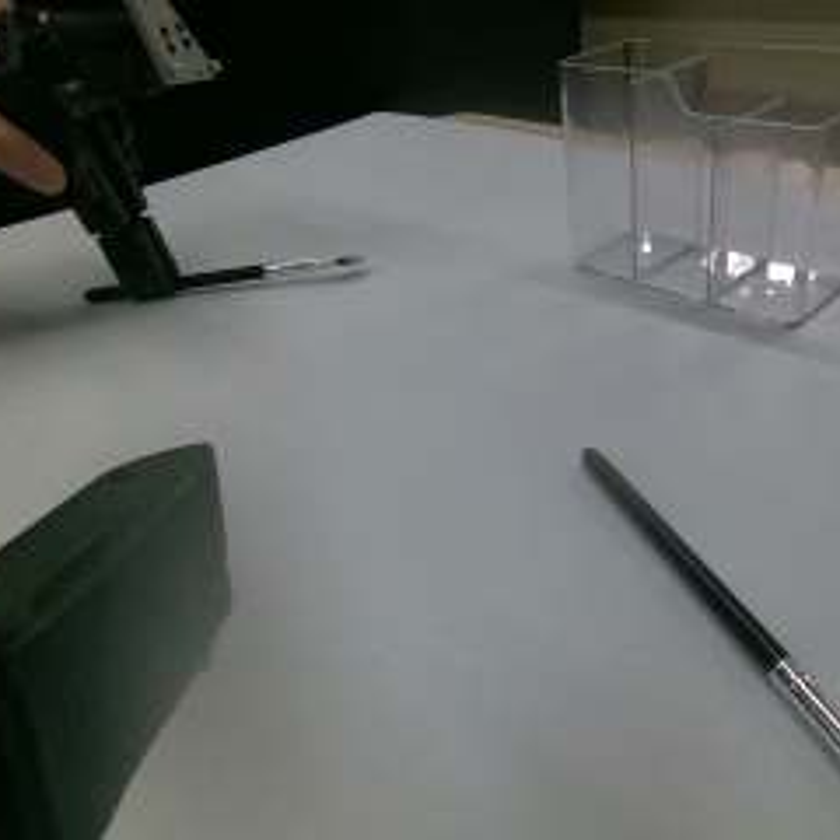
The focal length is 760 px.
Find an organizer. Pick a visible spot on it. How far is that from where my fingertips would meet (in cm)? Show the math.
Where the fingertips would meet: at (584, 462), depth ≈ 11.2 cm
Organizer: at (719, 131), depth ≈ 30.1 cm
Ahead = object depth - fingertip depth = 30.1 - 11.2 = 18.9 cm
Right of the fingertips ≈ 6.9 cm
Down from the fingertips ≈ -12.1 cm
Distance = √(ahead² + right² + down²) = √(18.9² + 6.9² + (-12.1)²) = 23.5 cm
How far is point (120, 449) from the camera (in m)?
0.297
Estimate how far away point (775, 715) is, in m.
0.179
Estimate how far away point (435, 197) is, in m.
0.507
